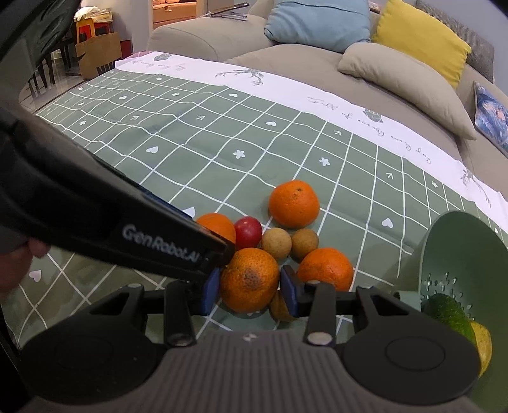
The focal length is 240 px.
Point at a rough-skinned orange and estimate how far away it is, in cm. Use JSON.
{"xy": [249, 280], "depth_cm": 13.0}
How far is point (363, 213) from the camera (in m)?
0.24
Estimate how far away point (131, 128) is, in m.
0.30
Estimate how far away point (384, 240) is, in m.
0.23
